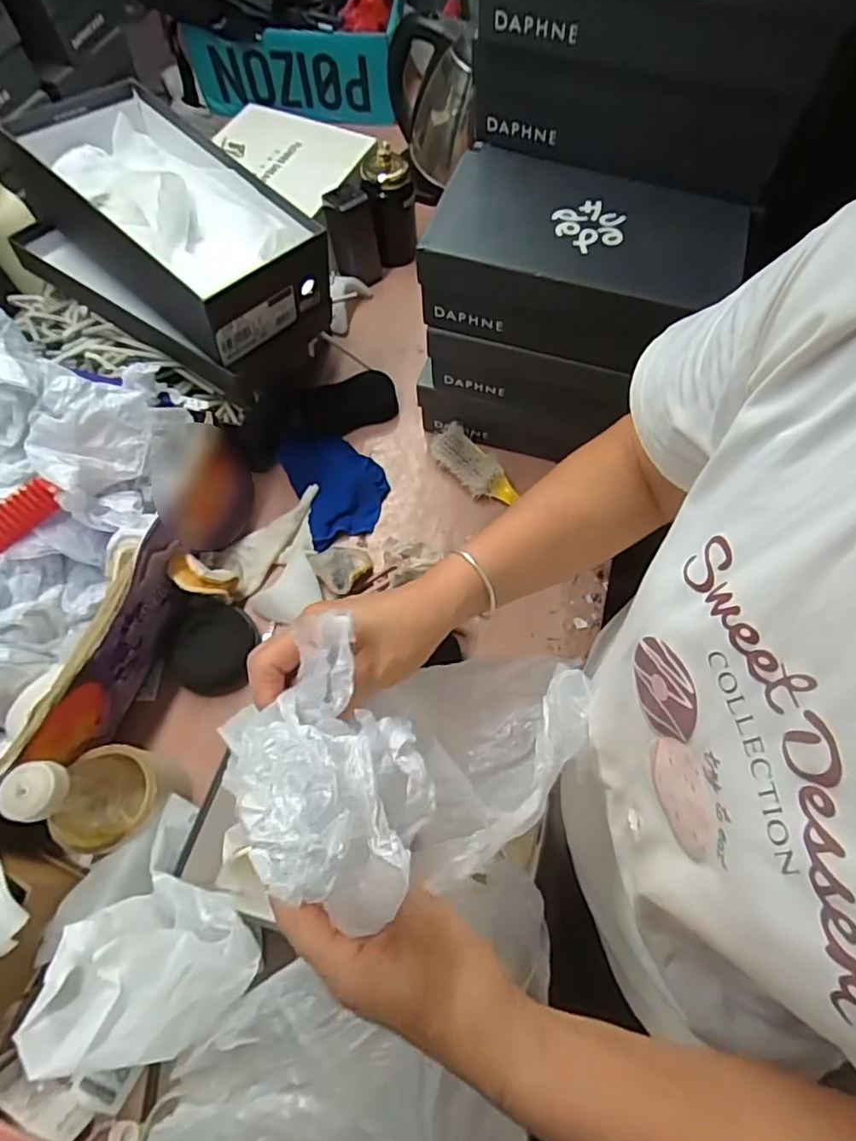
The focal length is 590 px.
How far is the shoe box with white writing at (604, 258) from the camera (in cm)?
60.0
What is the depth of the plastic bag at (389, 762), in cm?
34.0
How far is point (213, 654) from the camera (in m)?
0.631
